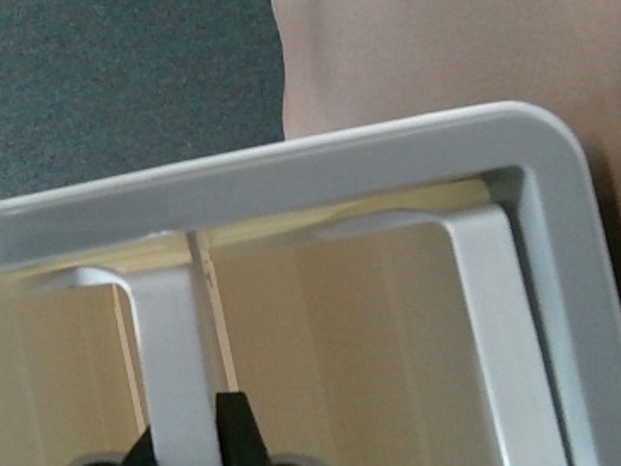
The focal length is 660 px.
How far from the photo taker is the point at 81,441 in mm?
139

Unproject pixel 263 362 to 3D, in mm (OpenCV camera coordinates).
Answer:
(-11, 29, 149)

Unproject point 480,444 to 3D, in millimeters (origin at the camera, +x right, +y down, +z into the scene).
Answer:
(35, 44, 144)

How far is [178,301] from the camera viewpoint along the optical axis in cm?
12.6

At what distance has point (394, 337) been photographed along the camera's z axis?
147 millimetres

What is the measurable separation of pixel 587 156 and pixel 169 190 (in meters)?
0.09

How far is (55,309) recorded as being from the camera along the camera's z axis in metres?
0.13

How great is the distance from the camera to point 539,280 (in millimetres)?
135

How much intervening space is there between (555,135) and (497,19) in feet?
0.17

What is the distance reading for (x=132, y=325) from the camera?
0.445ft

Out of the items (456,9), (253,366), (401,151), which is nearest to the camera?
(401,151)

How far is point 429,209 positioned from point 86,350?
7.7cm

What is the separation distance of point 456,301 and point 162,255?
62 millimetres

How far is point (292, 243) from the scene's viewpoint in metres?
0.14

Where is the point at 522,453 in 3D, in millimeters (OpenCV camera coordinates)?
(42, 44, 138)

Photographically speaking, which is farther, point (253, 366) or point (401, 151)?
point (253, 366)

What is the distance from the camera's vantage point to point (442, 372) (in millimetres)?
146

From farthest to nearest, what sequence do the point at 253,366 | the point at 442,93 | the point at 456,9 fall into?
1. the point at 442,93
2. the point at 456,9
3. the point at 253,366

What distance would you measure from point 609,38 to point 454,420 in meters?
0.08

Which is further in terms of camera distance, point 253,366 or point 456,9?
point 456,9

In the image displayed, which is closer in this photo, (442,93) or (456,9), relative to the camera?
(456,9)

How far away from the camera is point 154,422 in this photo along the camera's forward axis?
0.409ft

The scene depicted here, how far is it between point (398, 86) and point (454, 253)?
126 millimetres
